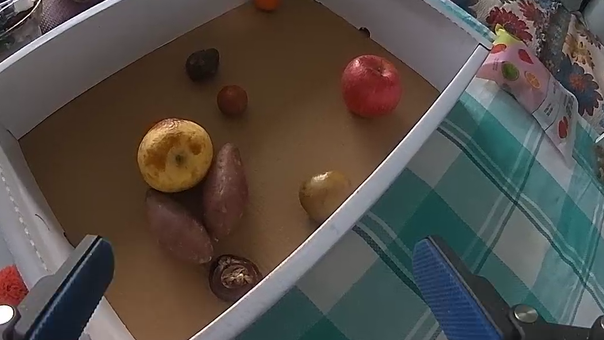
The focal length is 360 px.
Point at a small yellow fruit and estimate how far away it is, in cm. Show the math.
Location: (322, 194)
Edges: (304, 211), (342, 173)
Size in pixels = √((342 - 304)² + (211 - 173)²) = 54 px
Actual size ≈ 4.5 cm
Depth = focal length · actual size / size in pixels = 360 · 4.5 / 54 = 30.0 cm
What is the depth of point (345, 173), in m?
0.35
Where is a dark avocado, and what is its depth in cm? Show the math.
Location: (202, 62)
Edges: (185, 69), (219, 62)
Size in pixels = √((219 - 185)² + (69 - 62)²) = 35 px
Actual size ≈ 3.9 cm
Depth = focal length · actual size / size in pixels = 360 · 3.9 / 35 = 40.1 cm
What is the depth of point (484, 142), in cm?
39.0
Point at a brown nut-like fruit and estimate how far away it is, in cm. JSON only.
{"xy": [234, 275], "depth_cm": 27.0}
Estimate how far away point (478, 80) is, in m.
0.45
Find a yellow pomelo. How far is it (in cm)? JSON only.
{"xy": [174, 155], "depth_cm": 27.9}
